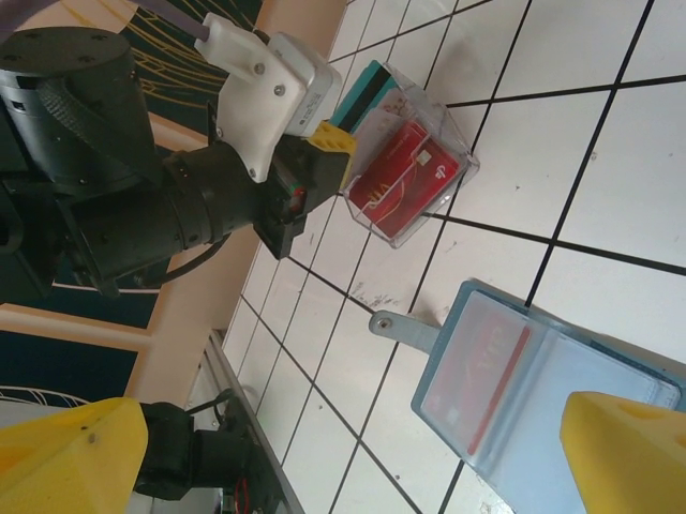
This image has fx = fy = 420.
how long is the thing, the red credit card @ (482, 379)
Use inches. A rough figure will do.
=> 3 inches
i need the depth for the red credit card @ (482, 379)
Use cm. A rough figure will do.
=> 26 centimeters
